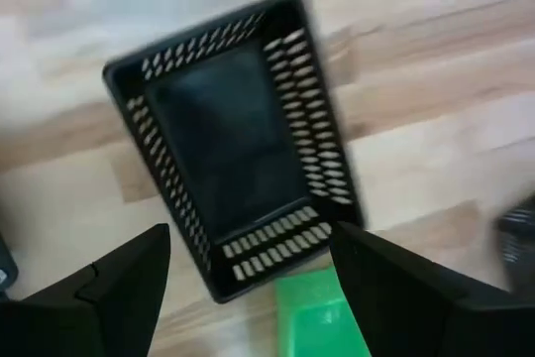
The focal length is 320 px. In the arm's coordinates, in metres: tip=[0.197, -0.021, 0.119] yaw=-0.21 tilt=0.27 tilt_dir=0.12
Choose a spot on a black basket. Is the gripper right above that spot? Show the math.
Black basket: at (219, 92)
Going straight down, the gripper lands at: (190, 162)
Error right in the image ≈ 0.021 m
Error up in the image ≈ 0.049 m
Image right, in the arm's axes = (cos(yaw), sin(yaw)) = (cos(-0.21), sin(-0.21)) = (0.978, -0.208)
Image up, in the arm's axes = (-sin(yaw), cos(yaw)) = (0.208, 0.978)
Move = error right * image right + error up * image up = 0.021 * (0.978, -0.208) + 0.049 * (0.208, 0.978) = (0.031, 0.044) m
Goal = tip + move = (0.197, -0.021) + (0.031, 0.044) = (0.228, 0.023) m
Length of the move = sqrt(0.031^2 + 0.044^2) = 0.054 m
Lined up (within 0.02 m)? 0.054 >= 0.02, so no
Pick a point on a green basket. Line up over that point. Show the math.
Green basket: at (318, 327)
Going straight down, the gripper lands at: (190, 162)
Error right in the image ≈ 0.118 m
Error up in the image ≈ -0.166 m
Image right, in the arm's axes = (cos(yaw), sin(yaw)) = (cos(-0.21), sin(-0.21)) = (0.978, -0.208)
Image up, in the arm's axes = (-sin(yaw), cos(yaw)) = (0.208, 0.978)
Move = error right * image right + error up * image up = 0.118 * (0.978, -0.208) + (-0.166) * (0.208, 0.978) = (0.081, -0.187) m
Goal = tip + move = (0.197, -0.021) + (0.081, -0.187) = (0.278, -0.208) m
Length of the move = sqrt(0.081^2 + (-0.187)^2) = 0.204 m
Lined up before the move (within 0.02 m)? 0.204 >= 0.02, so no
